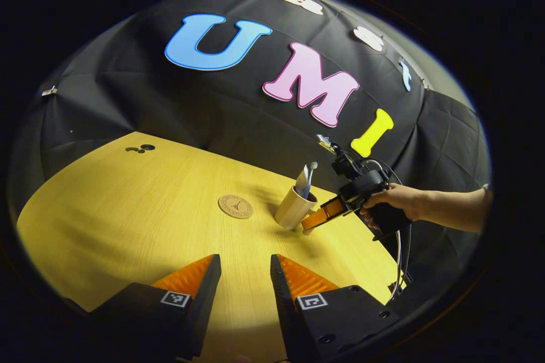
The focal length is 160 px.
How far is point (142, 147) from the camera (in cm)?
45.3
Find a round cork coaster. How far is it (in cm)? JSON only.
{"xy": [235, 205], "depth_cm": 39.5}
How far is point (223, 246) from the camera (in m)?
0.269
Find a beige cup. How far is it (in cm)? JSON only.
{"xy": [295, 207], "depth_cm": 36.5}
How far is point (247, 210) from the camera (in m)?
0.397
